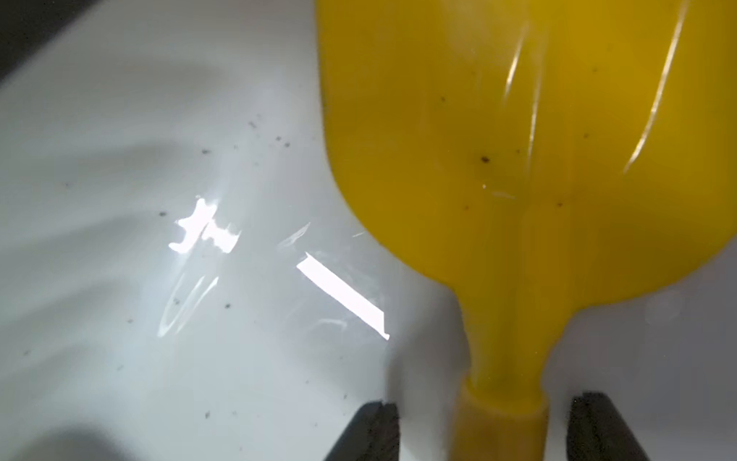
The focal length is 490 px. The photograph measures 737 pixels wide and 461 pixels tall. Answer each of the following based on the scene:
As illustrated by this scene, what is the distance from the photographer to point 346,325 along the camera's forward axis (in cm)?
10.7

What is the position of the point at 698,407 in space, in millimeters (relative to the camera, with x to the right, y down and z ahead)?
(66, 34, 90)

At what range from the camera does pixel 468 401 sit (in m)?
0.088

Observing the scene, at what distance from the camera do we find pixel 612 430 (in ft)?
0.271

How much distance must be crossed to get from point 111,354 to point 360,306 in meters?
0.051

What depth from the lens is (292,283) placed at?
106 mm

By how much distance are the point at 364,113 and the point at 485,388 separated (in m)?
0.049

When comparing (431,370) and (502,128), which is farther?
(431,370)

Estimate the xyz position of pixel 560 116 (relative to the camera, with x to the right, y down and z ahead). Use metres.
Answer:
(0.031, -0.017, 0.074)

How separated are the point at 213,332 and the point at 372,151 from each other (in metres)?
0.052

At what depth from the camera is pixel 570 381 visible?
94 mm

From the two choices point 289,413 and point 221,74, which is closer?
point 221,74

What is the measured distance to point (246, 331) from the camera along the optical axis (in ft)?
0.367

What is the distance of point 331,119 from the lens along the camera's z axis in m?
0.084

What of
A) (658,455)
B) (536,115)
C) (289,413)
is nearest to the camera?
(536,115)

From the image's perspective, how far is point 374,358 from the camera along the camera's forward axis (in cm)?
10.9

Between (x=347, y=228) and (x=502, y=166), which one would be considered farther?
(x=347, y=228)

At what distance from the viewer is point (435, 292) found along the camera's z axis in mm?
100

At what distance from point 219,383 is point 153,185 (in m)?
0.044

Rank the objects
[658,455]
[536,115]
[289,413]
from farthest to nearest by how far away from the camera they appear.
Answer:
[289,413]
[658,455]
[536,115]

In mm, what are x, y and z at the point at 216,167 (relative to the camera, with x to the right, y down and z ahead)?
(-26, -11, 98)

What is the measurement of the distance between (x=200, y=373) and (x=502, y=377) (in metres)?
0.065
